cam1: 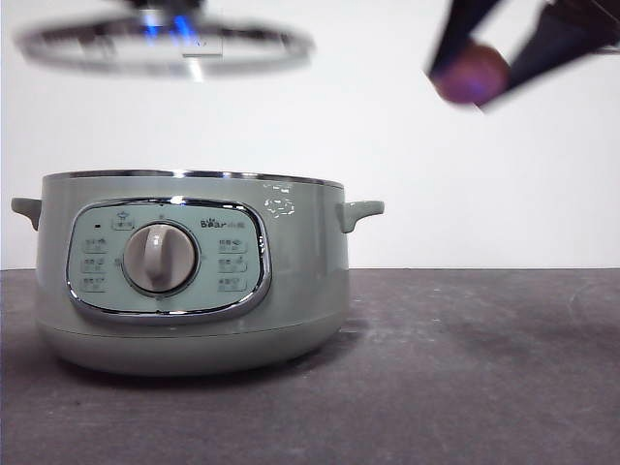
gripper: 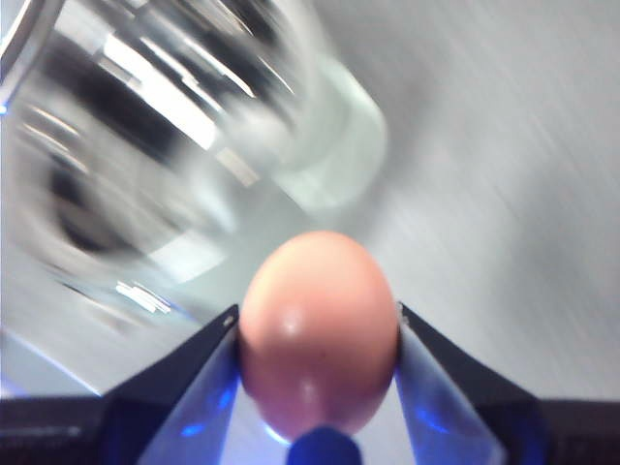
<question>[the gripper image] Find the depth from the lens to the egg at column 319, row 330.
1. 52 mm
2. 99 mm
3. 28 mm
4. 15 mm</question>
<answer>2</answer>
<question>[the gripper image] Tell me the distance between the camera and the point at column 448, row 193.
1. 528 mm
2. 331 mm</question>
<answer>2</answer>
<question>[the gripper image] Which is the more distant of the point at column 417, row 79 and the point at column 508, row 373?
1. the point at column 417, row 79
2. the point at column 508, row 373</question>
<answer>1</answer>
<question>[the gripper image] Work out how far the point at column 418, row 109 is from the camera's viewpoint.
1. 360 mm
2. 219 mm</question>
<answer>1</answer>
